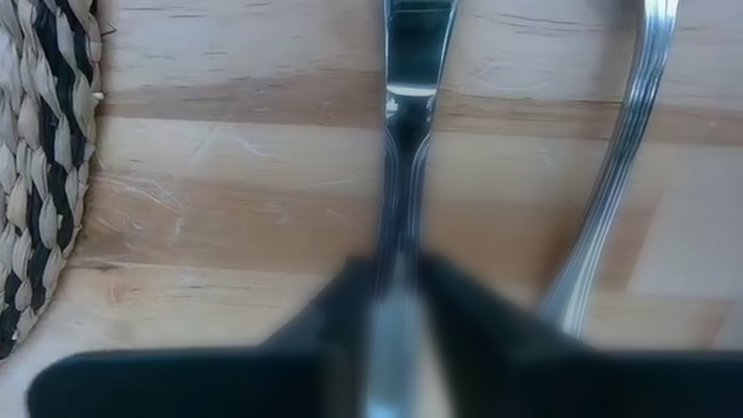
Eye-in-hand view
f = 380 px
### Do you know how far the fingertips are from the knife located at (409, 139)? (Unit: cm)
3.9 centimeters

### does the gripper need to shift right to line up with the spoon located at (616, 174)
yes

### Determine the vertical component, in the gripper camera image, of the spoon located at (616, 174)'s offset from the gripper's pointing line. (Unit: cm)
up 3.0 centimeters

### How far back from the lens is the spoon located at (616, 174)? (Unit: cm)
9.8 centimeters

